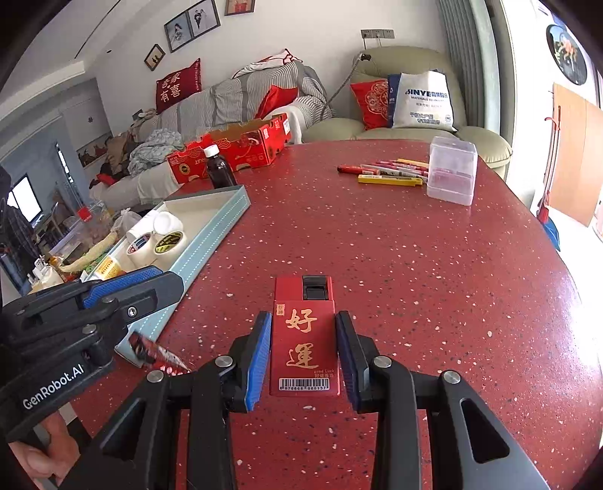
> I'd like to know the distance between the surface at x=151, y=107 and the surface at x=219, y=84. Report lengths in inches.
45.4 in
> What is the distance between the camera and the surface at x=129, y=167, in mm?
The depth is 1565 mm.
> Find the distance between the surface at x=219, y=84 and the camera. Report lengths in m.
Estimated at 1.474 m.
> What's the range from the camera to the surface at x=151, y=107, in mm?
1845 mm or so.
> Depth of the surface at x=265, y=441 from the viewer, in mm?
Looks like 114 mm.
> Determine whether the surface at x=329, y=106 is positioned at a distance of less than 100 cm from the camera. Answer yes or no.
No
